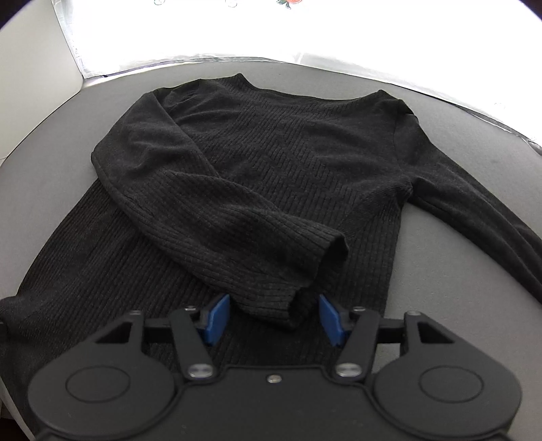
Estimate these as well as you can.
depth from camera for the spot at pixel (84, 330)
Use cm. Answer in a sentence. Seen from the camera, the spot at pixel (84, 330) lies at a depth of 13.6 centimetres.
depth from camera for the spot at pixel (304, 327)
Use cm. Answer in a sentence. Seen from the camera, the spot at pixel (304, 327) lies at a depth of 13.0 centimetres.
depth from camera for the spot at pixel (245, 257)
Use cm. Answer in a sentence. Seen from the camera, the spot at pixel (245, 257) lies at a depth of 15.2 centimetres.
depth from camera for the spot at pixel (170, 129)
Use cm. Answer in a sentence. Seen from the camera, the spot at pixel (170, 129) lies at a depth of 24.5 centimetres.
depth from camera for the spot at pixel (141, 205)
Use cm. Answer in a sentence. Seen from the camera, the spot at pixel (141, 205) lies at a depth of 18.9 centimetres.
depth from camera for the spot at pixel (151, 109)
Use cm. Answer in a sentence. Seen from the camera, the spot at pixel (151, 109) lies at a depth of 27.3 centimetres.
